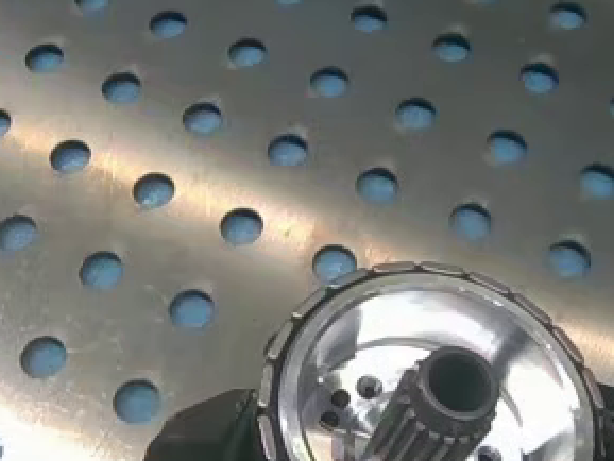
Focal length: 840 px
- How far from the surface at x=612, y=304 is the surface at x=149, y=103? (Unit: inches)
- 3.4 in.
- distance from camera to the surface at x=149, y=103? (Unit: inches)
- 5.9 in.
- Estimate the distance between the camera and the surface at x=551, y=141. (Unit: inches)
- 5.8 in.
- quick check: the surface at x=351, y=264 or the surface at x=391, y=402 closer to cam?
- The surface at x=391, y=402.
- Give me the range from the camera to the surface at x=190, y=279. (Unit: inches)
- 5.2 in.
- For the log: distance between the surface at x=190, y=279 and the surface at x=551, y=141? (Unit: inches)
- 2.6 in.
